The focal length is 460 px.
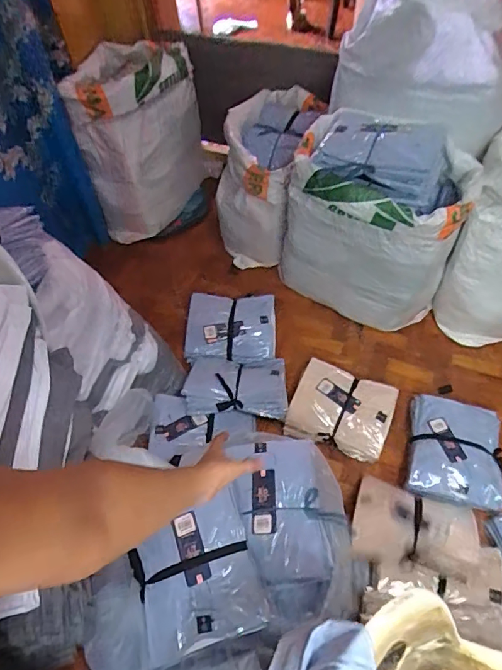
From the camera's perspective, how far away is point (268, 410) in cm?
119.0

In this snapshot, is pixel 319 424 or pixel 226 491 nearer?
pixel 226 491

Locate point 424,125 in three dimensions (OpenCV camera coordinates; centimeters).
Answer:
(42.5, -51.3, 113.2)

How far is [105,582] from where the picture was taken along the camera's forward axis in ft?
2.67

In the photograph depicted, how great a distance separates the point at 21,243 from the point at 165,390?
53.8cm

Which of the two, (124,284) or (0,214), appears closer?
(0,214)

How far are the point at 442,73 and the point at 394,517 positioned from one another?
989 millimetres

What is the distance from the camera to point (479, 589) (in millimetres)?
949

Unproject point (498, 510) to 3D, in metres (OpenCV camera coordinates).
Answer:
(0.578, 0.409, 1.077)

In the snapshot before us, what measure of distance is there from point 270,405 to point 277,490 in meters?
0.29

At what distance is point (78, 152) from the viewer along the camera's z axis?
1.49 metres

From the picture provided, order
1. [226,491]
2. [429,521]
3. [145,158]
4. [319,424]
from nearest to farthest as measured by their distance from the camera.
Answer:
[226,491]
[429,521]
[319,424]
[145,158]

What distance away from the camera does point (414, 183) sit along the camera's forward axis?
1.03 meters

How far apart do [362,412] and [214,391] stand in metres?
0.39

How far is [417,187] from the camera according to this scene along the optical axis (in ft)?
3.42

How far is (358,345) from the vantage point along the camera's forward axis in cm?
140.3

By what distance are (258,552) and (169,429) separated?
1.475ft

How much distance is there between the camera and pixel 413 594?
15.37 inches

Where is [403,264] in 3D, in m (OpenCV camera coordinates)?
(0.395, -0.182, 1.196)

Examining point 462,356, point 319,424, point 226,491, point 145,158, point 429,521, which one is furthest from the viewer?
point 145,158

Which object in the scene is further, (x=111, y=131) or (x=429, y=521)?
(x=111, y=131)

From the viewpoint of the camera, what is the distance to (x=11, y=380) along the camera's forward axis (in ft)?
2.11

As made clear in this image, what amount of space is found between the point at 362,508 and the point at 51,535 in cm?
89.9
